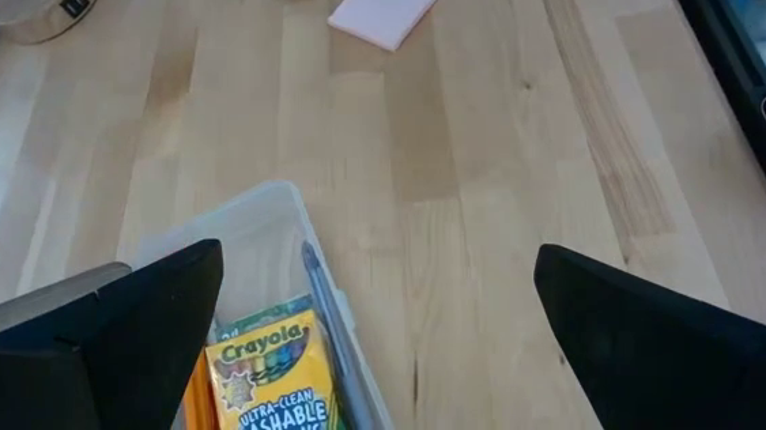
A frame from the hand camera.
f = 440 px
<question>How far forward along the gripper's axis does the slim grey pen seen at (324, 310) sit relative to the gripper's fingertips? Tell me briefly.</question>
<answer>Roughly 15.8 cm ahead of the tips.</answer>
<question>How far forward along the gripper's axis does the green-and-yellow crayon box seen at (268, 378) sit relative to the gripper's fingertips? Tell me briefly.</question>
<answer>Roughly 11.1 cm ahead of the tips.</answer>
<question>on the wrist cam picture how far up or down is the green-and-yellow crayon box seen at (268, 378) from where the fingers aim
Tell me briefly.</question>
<answer>Should be 14.0 cm down.</answer>
<question>How far do the fingertips need to slide left or right to match up with the slim grey pen seen at (324, 310)? Tell me briefly.</question>
<answer>2.1 cm to the left or so.</answer>
<question>How far is the green-and-yellow crayon box seen at (268, 378) laterally from where the fingertips are? Tell me briefly.</question>
<answer>About 5.3 cm to the left.</answer>
<question>on the wrist cam picture how far up or down is the slim grey pen seen at (324, 310) from where the fingers aim
Tell me briefly.</question>
<answer>Roughly 12.5 cm down.</answer>
